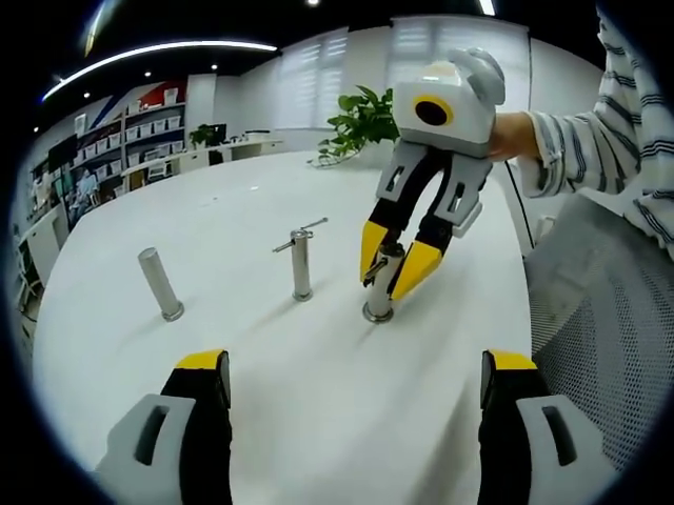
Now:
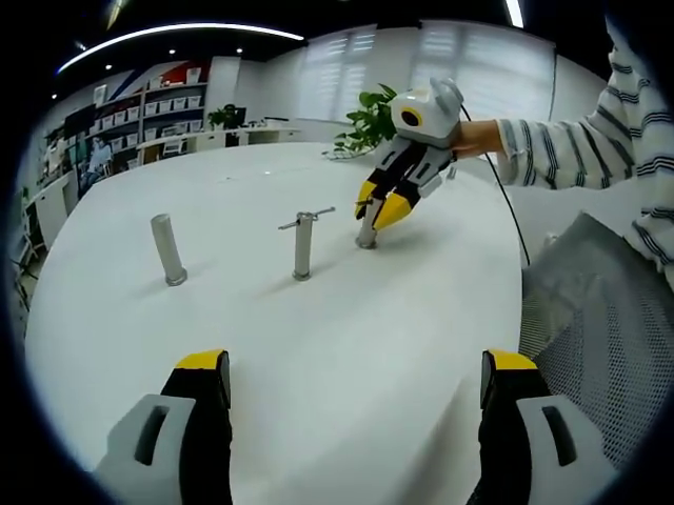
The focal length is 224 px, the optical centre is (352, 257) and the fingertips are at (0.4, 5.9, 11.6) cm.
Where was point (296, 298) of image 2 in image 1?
[297, 321]
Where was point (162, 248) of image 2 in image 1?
[154, 283]
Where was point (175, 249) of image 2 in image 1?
[167, 283]
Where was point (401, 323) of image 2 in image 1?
[408, 334]
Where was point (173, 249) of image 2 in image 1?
[165, 283]
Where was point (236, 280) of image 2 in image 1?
[234, 308]
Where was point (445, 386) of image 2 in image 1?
[452, 391]
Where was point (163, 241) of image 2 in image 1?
[154, 276]
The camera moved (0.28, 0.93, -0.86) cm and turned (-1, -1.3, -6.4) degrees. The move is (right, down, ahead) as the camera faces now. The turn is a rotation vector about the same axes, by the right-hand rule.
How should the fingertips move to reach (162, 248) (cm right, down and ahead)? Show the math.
Match in image 1: (154, 283)
Lens distortion: too large to triangulate
Depth by eye ≈ 14.0 cm
Right of the camera ≈ -16.3 cm
Down from the camera ≈ -0.8 cm
From the fingertips = (right, down, depth) - fingertips = (-16.3, -0.8, 14.0) - (0.4, 5.9, 11.6) = (-16.7, -6.7, 2.4) cm
If I closed now, would that point be between the fingertips? no
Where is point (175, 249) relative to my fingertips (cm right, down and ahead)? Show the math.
Match in image 1: (167, 283)
Lens distortion: too large to triangulate
Depth by eye ≈ 15.4 cm
Right of the camera ≈ -16.0 cm
Down from the camera ≈ -0.7 cm
From the fingertips = (right, down, depth) - fingertips = (-16.0, -0.7, 15.4) - (0.4, 5.9, 11.6) = (-16.4, -6.6, 3.8) cm
If I closed now, would that point be between the fingertips? no
